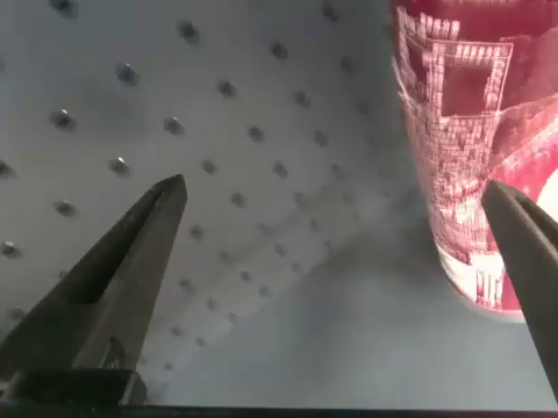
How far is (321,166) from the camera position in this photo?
0.633 ft

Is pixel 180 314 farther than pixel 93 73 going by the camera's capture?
Yes

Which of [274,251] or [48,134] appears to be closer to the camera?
[48,134]

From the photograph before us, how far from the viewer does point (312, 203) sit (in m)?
0.21

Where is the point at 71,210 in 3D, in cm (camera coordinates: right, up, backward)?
(-7.6, -0.1, -14.5)

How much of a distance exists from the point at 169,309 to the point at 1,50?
13.8 centimetres

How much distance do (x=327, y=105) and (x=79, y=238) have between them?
0.382 feet

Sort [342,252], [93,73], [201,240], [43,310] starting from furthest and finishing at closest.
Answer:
[342,252] → [201,240] → [93,73] → [43,310]

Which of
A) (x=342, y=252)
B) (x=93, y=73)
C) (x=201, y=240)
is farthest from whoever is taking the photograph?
(x=342, y=252)

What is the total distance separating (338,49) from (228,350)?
0.604ft

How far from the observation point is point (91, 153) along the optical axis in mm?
136

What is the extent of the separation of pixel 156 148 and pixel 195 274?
0.08m

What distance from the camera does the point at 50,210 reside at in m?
0.14

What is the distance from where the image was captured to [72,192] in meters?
0.14

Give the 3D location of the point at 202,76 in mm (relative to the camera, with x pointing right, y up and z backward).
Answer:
(-27, 47, -137)

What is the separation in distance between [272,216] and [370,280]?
80 mm

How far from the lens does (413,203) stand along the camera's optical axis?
0.25 meters

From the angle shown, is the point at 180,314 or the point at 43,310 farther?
the point at 180,314

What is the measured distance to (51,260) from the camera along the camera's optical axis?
0.505ft

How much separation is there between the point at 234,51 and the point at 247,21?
0.036 ft

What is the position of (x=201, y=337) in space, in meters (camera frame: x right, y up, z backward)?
(-0.046, -0.078, -0.233)

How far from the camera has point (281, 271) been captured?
23.2cm

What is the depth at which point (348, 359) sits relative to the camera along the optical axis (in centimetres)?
21.5
